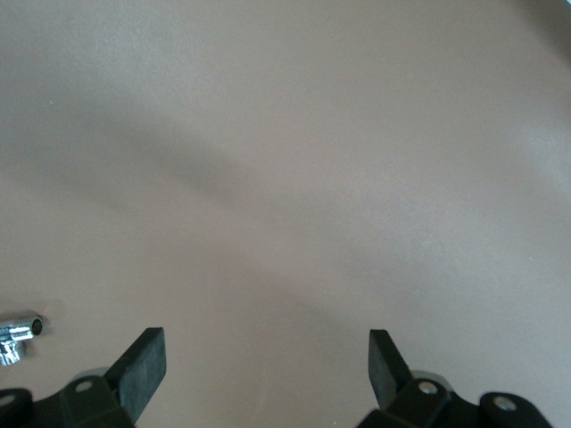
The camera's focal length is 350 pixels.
Question: Is the metal fitting near (16, 330) within a radius of 500 millimetres around the gripper fingertips?
A) No
B) Yes
Answer: B

